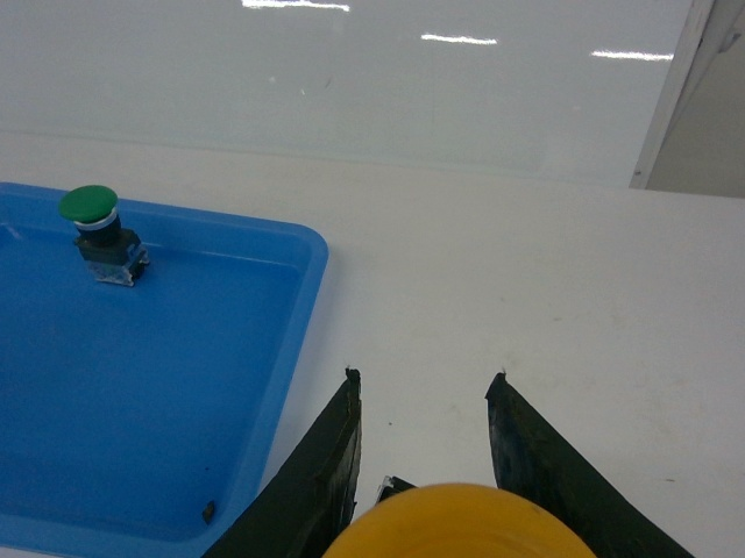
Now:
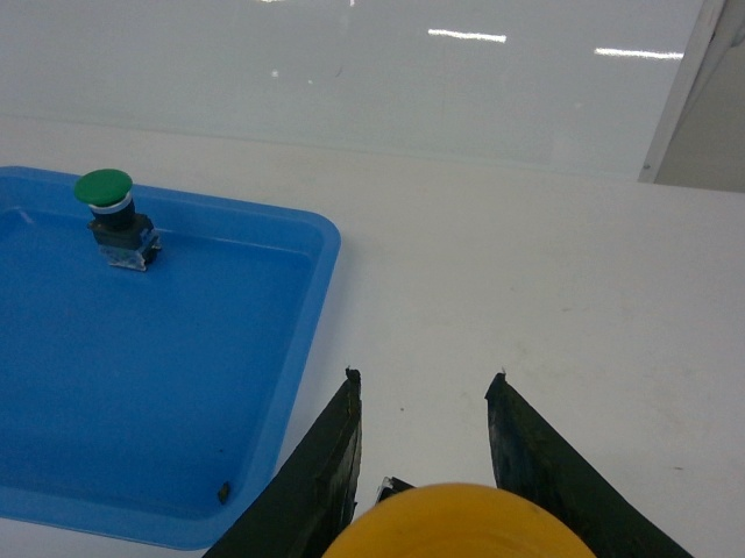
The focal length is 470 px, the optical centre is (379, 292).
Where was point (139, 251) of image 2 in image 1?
[125, 267]
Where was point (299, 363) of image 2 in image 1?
[285, 379]
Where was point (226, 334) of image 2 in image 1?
[213, 349]
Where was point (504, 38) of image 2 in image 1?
[495, 42]
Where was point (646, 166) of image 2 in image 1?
[637, 172]
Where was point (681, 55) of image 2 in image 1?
[671, 56]
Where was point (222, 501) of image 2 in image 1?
[207, 521]
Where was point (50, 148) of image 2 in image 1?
[39, 162]
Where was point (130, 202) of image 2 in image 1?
[116, 218]
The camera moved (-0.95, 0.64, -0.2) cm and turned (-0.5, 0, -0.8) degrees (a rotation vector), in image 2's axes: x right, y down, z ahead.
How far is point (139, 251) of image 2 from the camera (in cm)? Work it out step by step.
Match in image 1: (125, 267)
Lens distortion: small
With the camera's turn undone = (125, 267) rotated by (0.5, 0, 0.8) degrees = (125, 259)
Shift in x = 125 - 139 = -14 px
Pixels from centre = 125 - 379 = -254 px
Depth = (focal length · move right - pixels from centre · move ahead) / shift = (470 · (-0.95) - (-254) · (-0.2)) / (-14) = (-446.5 - 50.8) / (-14) = -497.3 / (-14) = 35.5 cm
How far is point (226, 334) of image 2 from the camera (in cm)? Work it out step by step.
Match in image 1: (213, 349)
Lens distortion: small
With the camera's turn undone = (213, 349) rotated by (0.5, 0, 0.8) degrees = (212, 343)
Shift in x = 212 - 226 = -14 px
Pixels from centre = 212 - 379 = -167 px
Depth = (focal length · move right - pixels from centre · move ahead) / shift = (470 · (-0.95) - (-167) · (-0.2)) / (-14) = (-446.5 - 33.4) / (-14) = -479.9 / (-14) = 34.3 cm
